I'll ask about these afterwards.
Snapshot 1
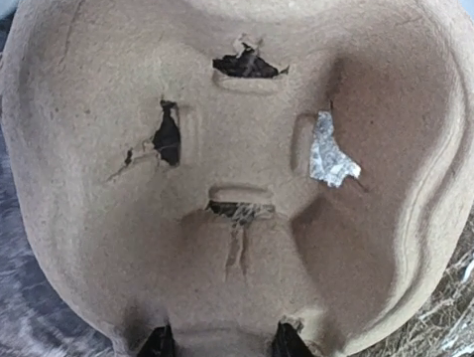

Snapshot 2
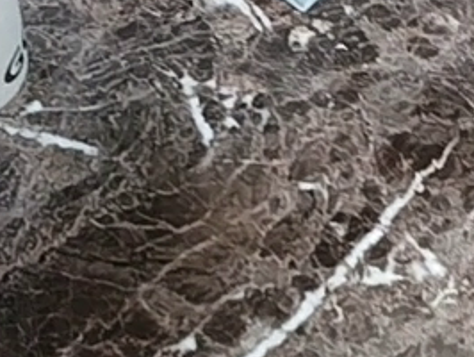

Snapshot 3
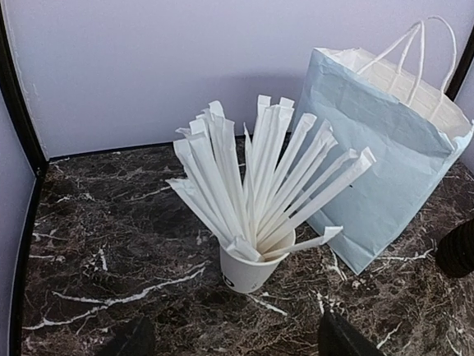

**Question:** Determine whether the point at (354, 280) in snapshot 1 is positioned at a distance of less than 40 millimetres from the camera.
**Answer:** no

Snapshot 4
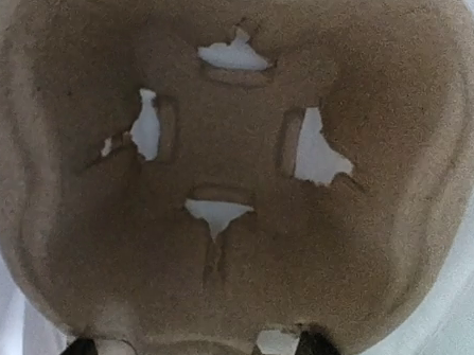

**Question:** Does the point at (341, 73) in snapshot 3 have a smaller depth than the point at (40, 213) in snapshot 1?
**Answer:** no

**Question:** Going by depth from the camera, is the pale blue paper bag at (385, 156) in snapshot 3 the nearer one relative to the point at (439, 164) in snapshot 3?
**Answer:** no

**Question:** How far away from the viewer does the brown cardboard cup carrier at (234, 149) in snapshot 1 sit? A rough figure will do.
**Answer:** 108 millimetres

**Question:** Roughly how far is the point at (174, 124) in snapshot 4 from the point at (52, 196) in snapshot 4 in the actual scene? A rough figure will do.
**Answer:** 40 millimetres

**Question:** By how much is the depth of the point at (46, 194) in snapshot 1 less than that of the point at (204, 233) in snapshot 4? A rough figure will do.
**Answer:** 42 millimetres

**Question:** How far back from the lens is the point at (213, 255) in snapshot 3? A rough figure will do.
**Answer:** 403 millimetres

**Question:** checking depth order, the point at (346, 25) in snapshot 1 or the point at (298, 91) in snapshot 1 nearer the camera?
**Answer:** the point at (346, 25) in snapshot 1

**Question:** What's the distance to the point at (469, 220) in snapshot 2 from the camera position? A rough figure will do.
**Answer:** 299 millimetres

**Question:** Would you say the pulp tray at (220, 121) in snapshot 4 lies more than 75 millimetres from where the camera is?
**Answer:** yes

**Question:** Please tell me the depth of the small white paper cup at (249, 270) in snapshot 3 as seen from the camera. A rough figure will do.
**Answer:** 294 millimetres

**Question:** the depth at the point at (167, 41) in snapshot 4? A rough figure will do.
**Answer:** 90 millimetres

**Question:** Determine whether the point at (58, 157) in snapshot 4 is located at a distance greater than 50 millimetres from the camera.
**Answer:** yes

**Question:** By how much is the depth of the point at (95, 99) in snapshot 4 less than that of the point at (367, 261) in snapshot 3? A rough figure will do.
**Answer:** 284 millimetres

